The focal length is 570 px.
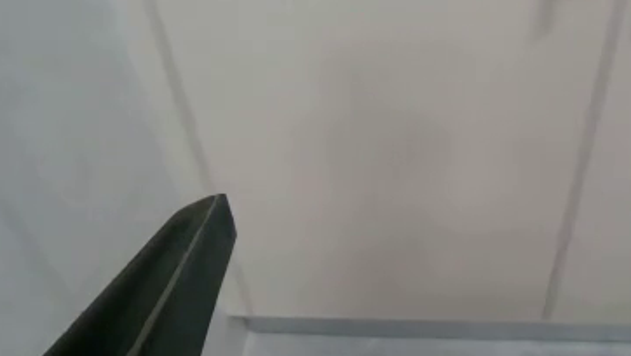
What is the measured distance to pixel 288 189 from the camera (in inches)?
24.05

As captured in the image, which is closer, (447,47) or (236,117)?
(447,47)

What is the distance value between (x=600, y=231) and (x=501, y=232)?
11.1 cm

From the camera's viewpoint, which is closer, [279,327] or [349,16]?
[349,16]

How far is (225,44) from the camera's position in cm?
52.3

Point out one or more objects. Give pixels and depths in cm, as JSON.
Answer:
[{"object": "cabinet doors", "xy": [424, 107], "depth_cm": 52.9}]

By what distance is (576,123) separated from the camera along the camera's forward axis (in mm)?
515

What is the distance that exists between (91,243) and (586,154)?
0.456 metres

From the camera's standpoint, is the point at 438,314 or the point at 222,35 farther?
the point at 438,314

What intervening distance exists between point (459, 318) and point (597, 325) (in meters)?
0.186

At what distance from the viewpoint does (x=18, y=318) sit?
0.414 m

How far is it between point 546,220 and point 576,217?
32mm

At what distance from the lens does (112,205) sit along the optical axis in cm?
52.9

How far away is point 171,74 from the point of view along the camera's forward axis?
55.8 cm

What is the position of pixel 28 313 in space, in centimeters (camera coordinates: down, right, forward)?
(9.6, -20.0, 42.5)

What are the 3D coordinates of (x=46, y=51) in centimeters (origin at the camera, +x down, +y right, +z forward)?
(-8.8, -18.9, 45.0)

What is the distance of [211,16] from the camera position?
510 mm

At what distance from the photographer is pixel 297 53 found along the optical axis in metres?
0.516
